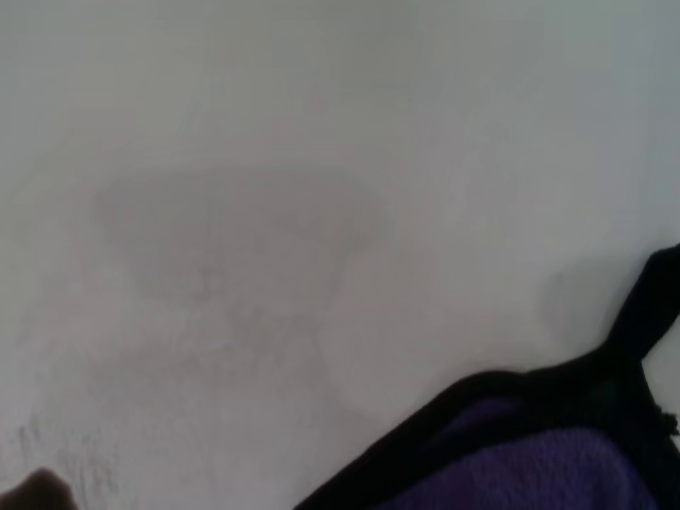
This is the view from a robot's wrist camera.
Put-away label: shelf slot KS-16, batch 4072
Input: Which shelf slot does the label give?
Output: KS-16
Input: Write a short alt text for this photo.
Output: Dark-edged fabric item on a pale, smudged surface
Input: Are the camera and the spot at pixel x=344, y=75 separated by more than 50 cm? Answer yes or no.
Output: no
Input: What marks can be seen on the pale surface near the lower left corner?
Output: Faint dark scuffs or streaks
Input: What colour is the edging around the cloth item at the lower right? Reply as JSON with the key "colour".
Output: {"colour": "black"}
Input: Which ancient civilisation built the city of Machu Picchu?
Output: The Inca
